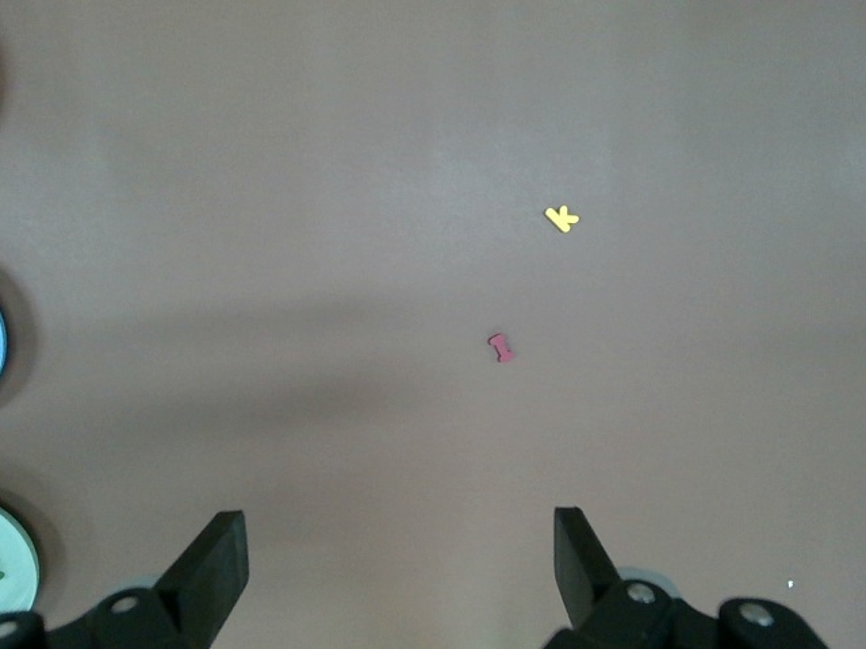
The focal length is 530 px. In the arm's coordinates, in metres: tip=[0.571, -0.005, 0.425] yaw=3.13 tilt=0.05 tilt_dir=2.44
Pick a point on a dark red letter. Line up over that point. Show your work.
Dark red letter: at (502, 346)
Going straight down, the gripper lands at: (408, 323)
Error right in the picture ~ 0.107 m
Error up in the picture ~ -0.028 m
Picture right, in the arm's axes = (cos(yaw), sin(yaw)) = (cos(3.13), sin(3.13)) = (-1.000, 0.012)
Picture up, in the arm's axes = (-sin(yaw), cos(yaw)) = (-0.012, -1.000)
Move = error right * picture right + error up * picture up = 0.107 * (-1.000, 0.012) + (-0.028) * (-0.012, -1.000) = (-0.107, 0.029) m
New position = tip + move = (0.571, -0.005) + (-0.107, 0.029) = (0.464, 0.024) m
Length of the move = sqrt((-0.107)**2 + 0.029**2) = 0.111 m
Already lined up (within 0.02 m)? 0.111 >= 0.02, so no
